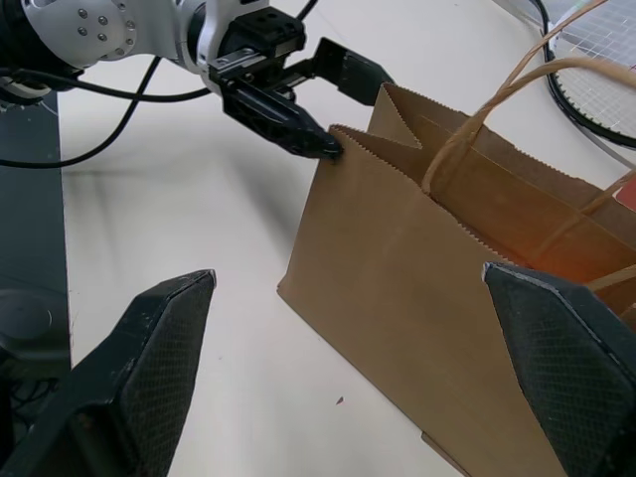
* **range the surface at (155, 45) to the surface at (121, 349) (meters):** 0.249
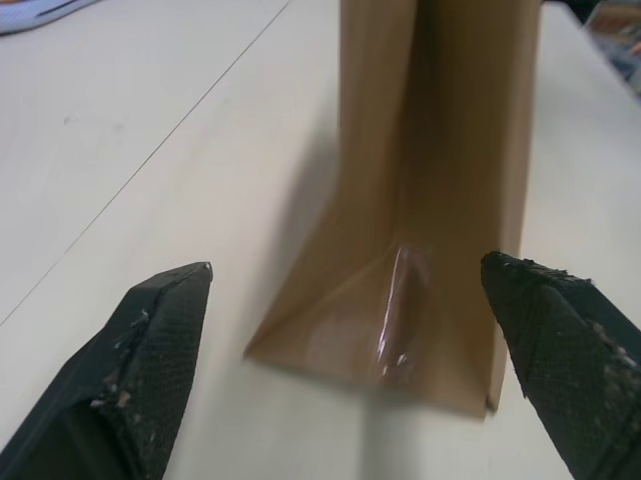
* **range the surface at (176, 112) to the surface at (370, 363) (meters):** 0.258
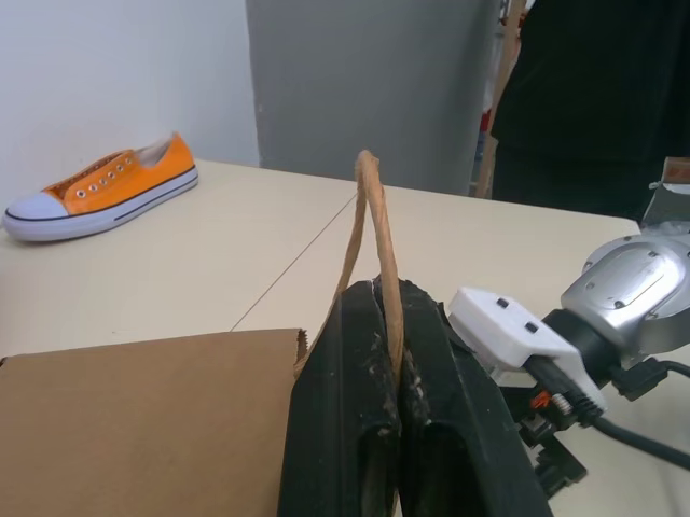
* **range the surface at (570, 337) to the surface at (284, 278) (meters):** 0.285
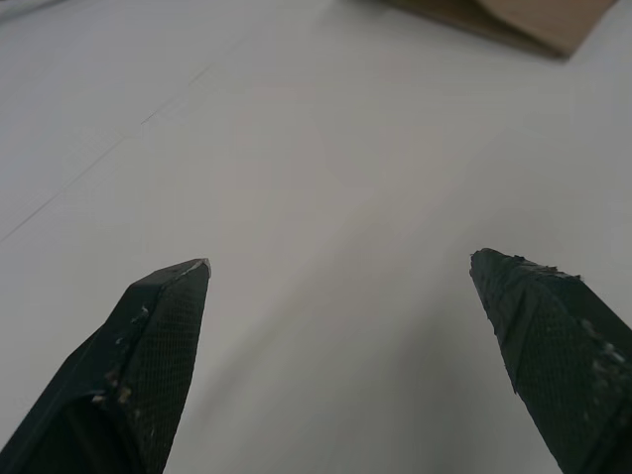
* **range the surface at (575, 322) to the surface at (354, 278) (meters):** 0.104
